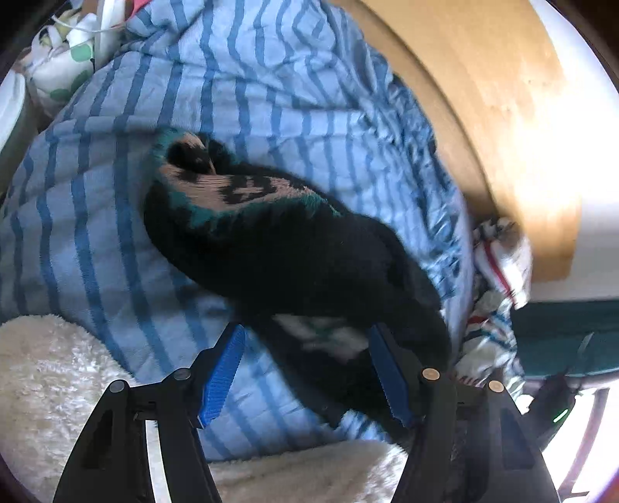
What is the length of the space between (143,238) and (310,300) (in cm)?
13.3

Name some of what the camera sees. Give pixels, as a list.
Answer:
- wooden headboard (495,97)
- black knit sweater (310,255)

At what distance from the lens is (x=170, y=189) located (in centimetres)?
14.1

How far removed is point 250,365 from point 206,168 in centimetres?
17.3

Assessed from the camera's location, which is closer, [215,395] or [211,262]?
[215,395]

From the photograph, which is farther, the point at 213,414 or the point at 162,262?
the point at 162,262

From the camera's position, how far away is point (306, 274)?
15.2cm

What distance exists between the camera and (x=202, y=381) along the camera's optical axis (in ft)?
0.23

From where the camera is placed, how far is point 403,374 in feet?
0.24

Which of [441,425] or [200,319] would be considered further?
[200,319]

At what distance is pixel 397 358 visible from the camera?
0.270 ft

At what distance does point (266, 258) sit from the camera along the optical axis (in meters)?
0.15

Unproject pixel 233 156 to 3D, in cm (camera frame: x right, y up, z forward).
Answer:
(-6.7, 9.2, 19.4)

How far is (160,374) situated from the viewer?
0.14 m

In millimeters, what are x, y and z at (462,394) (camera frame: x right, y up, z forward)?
(56, -49, 63)

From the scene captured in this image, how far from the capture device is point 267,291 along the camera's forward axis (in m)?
0.15

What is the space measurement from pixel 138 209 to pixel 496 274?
90.7 centimetres
